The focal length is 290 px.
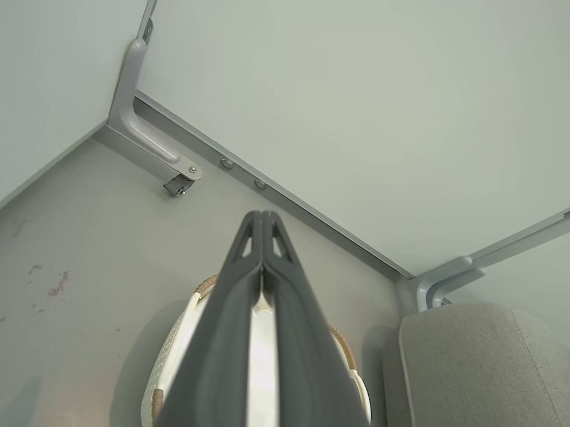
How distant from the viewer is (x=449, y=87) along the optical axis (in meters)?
0.53

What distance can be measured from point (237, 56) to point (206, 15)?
3.37 inches

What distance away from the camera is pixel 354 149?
637mm

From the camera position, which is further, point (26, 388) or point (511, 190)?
point (511, 190)

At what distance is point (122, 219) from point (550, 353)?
0.76m

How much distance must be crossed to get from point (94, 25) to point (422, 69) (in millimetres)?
505

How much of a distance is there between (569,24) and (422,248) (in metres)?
0.54

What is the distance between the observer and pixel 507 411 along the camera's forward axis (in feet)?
1.47

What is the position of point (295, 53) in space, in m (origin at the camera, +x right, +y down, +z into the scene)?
(0.020, -0.289, 0.515)

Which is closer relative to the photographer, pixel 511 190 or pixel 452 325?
pixel 452 325

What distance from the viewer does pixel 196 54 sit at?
0.53 metres

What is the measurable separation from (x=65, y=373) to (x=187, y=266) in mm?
245

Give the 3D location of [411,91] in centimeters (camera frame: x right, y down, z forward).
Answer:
(23.1, -22.3, 54.3)

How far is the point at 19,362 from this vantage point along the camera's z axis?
32.4cm

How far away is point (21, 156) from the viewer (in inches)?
12.48

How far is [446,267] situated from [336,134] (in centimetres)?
51.5

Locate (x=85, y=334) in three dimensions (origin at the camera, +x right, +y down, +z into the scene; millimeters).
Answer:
(-284, 175, 385)

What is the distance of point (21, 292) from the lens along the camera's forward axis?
35.9cm

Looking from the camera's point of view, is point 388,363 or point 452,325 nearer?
point 452,325

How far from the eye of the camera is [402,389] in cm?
58.4

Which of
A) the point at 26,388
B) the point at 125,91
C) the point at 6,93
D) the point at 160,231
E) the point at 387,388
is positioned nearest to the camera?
the point at 6,93

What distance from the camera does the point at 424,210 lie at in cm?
72.8

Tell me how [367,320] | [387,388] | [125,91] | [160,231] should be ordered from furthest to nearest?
[367,320] > [387,388] > [160,231] > [125,91]
